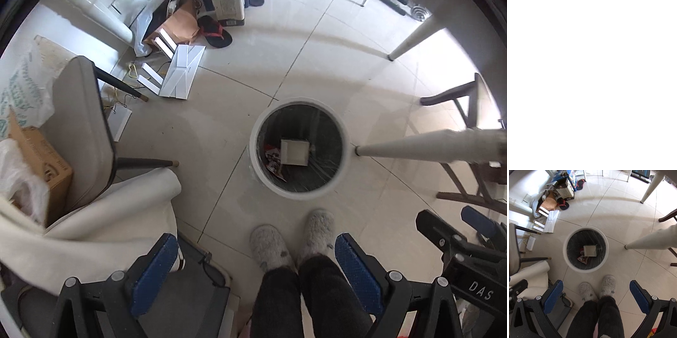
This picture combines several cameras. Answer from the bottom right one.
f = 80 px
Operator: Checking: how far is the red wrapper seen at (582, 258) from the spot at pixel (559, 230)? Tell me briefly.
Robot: That's roughly 461 mm.
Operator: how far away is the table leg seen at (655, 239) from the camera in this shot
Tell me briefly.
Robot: Looks like 240 mm.
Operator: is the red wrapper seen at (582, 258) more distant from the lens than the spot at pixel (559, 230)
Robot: no
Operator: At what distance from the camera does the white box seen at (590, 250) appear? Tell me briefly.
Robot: 566 mm.
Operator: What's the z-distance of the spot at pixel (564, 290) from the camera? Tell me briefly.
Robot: 763 mm or so.
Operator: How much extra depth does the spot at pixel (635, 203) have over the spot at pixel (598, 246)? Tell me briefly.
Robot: The spot at pixel (635, 203) sits 126 mm further back.
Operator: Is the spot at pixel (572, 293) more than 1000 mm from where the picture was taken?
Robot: no
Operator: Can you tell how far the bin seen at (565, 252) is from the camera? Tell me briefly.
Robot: It's roughly 471 mm from the lens.
